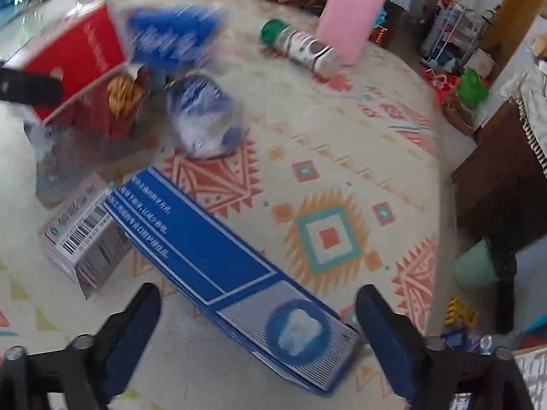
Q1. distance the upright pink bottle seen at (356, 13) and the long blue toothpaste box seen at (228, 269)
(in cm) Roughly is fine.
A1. 34 cm

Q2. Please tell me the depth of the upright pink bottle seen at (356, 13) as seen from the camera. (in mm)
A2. 254 mm

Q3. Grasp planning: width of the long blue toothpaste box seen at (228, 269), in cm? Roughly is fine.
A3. 3 cm

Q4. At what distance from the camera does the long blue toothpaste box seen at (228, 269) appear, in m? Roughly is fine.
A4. 0.10 m

